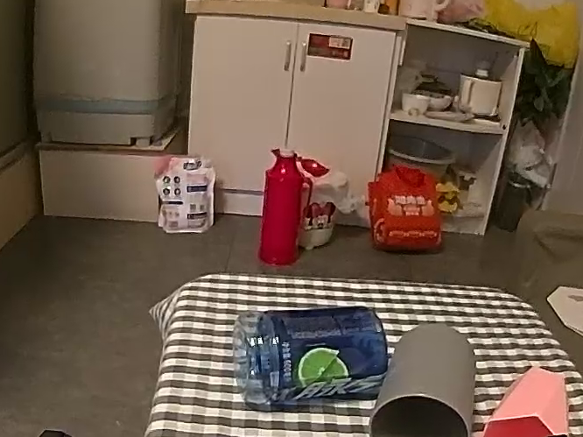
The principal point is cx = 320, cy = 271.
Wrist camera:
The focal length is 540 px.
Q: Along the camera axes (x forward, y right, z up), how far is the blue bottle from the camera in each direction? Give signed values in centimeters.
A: (38.5, -0.9, -5.1)
